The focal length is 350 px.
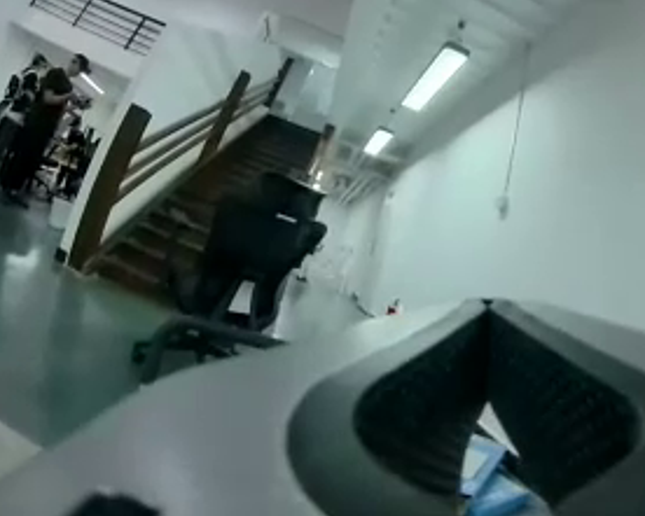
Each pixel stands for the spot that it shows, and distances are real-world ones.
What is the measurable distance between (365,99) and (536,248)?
115.65 inches

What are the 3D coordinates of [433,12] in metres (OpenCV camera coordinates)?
(0.639, -1.671, 1.981)

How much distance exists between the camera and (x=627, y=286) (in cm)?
93.4

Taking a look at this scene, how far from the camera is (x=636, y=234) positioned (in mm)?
898

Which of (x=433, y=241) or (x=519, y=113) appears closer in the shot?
(x=519, y=113)

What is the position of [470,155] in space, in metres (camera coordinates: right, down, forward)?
(1.141, -0.788, 2.587)

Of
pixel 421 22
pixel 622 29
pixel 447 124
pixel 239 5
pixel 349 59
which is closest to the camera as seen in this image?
pixel 622 29

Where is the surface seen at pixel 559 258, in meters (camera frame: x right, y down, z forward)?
(0.992, 0.061, 1.336)

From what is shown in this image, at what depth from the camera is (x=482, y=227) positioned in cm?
216.1

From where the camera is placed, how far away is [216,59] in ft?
12.026

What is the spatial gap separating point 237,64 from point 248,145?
1.039 meters

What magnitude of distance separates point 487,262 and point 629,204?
1110 mm

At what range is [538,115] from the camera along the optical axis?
1649 millimetres

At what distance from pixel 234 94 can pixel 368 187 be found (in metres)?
2.314

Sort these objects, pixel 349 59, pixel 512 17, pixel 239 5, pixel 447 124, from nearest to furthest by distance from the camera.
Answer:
1. pixel 512 17
2. pixel 349 59
3. pixel 447 124
4. pixel 239 5

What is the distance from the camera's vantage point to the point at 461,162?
9.027 feet

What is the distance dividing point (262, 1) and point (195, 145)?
11.468ft

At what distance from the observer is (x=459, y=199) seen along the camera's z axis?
265.1cm

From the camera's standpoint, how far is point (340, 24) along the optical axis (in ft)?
17.594

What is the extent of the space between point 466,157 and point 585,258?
1.733m

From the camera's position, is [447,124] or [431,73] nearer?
[431,73]

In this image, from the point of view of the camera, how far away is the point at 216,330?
956 mm

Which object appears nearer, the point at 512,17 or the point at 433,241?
the point at 512,17
